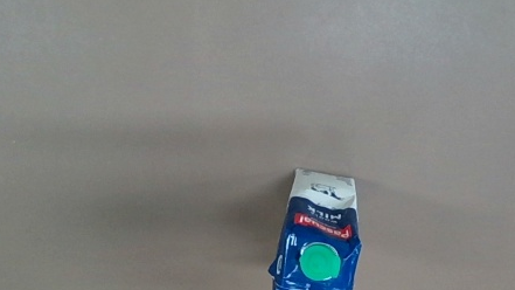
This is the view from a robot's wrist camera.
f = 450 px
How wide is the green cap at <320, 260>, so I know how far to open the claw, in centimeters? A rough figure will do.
4 centimeters
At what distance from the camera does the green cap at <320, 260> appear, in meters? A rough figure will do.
0.39 meters
